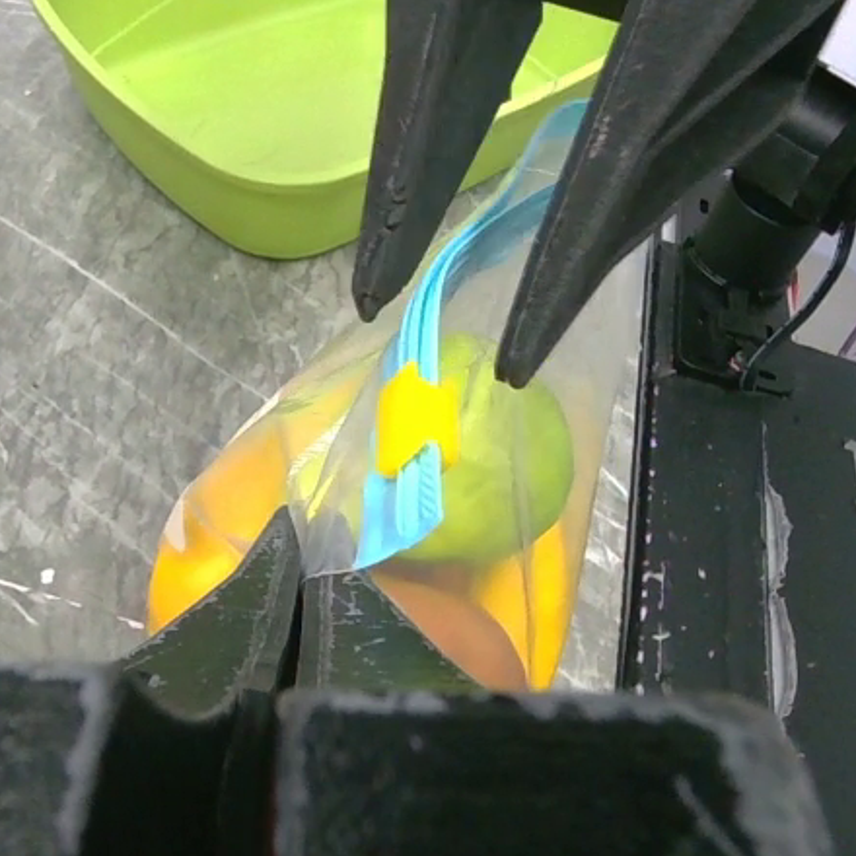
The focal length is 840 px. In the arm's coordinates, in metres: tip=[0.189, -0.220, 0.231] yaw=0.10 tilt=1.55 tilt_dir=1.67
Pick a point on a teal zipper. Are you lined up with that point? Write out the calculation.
Teal zipper: at (397, 493)
Spot straight below the gripper: (315, 527)
Gap right in the image ≈ 0.011 m
Gap up in the image ≈ -0.007 m (measured in the arm's xy plane; from this camera angle, the point appears above the landing spot)
Image right, in the arm's axes = (cos(yaw), sin(yaw)) = (cos(0.10), sin(0.10)) = (0.995, 0.100)
Image up, in the arm's axes = (-sin(yaw), cos(yaw)) = (-0.100, 0.995)
Move = gap right × image right + gap up × image up = 0.011 × (0.995, 0.100) + (-0.007) × (-0.100, 0.995) = (0.012, -0.006) m
Goal = tip + move = (0.189, -0.220) + (0.012, -0.006) = (0.201, -0.226) m
Distance to move = √(0.012² + (-0.006)²) = 0.013 m
Lined up (within 0.02 m)? 0.013 < 0.02, so yes
